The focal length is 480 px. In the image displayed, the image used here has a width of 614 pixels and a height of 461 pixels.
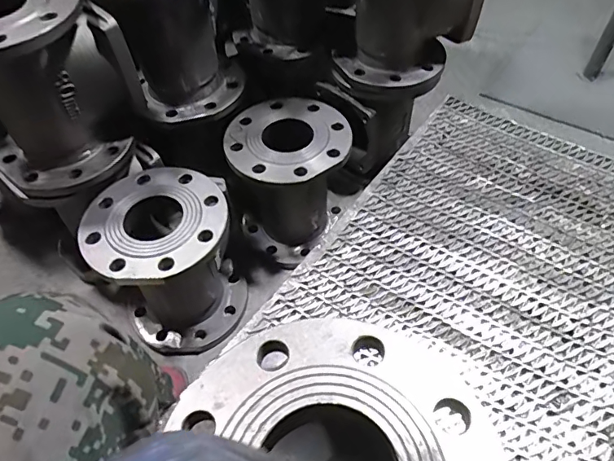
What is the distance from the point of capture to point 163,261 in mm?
603

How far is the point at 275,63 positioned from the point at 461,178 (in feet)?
1.175

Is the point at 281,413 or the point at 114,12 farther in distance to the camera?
the point at 114,12

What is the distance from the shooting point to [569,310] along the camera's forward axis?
0.559 meters

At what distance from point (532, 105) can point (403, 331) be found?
77.2cm

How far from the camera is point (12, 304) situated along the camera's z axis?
0.290 meters

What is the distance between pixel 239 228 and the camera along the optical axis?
0.921 metres

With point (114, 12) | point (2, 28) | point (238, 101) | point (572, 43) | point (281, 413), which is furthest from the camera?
point (572, 43)

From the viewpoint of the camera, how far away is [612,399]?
1.610 feet

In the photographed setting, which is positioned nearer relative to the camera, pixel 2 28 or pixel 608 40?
pixel 2 28

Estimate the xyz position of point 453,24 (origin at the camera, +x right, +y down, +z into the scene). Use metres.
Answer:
(0.221, -0.310, 0.718)

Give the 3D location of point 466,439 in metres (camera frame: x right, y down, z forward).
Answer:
(0.160, 0.209, 0.479)

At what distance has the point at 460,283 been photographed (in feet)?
1.937

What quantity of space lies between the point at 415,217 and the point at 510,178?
156 millimetres

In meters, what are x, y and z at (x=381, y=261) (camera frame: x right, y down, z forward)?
(0.096, 0.040, 0.616)

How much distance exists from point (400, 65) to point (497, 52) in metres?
0.483

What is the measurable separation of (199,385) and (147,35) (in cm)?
54.9

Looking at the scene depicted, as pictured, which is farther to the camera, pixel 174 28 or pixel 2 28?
pixel 174 28

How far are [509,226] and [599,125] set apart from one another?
1.870 ft

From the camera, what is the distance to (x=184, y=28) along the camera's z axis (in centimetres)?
69.1

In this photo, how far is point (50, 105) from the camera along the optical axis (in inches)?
24.48

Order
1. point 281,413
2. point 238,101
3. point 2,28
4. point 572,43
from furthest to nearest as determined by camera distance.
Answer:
point 572,43 → point 238,101 → point 2,28 → point 281,413

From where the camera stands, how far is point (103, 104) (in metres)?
0.647
